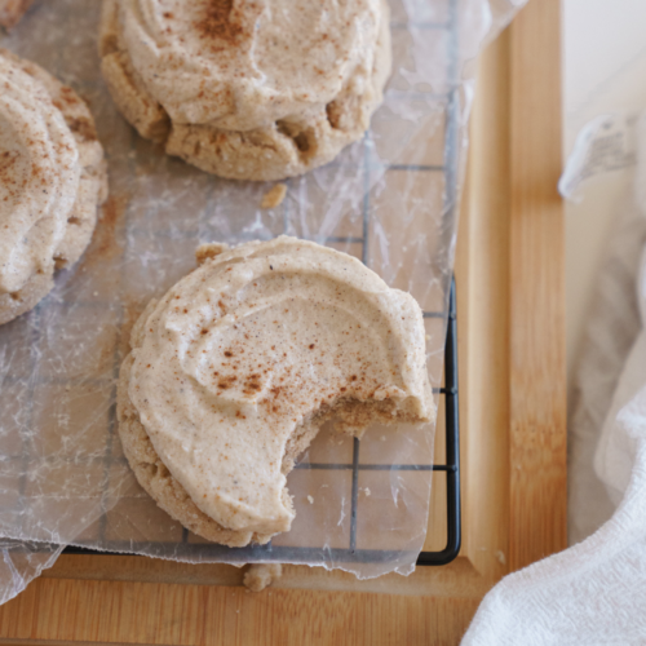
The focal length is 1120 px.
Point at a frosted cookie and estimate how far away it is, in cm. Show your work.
Position in the image: (262, 379)
Edge pixels: (138, 479), (384, 283)
Span in pixels = √((384 − 138)² + (479 − 283)²) = 315 px
True span ≈ 8.3 cm
Depth = focal length × true span / span in pixels = 1120 × 8.3 / 315 = 29.5 cm
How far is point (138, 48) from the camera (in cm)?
31.6
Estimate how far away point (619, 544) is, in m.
0.300
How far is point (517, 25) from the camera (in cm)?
34.9
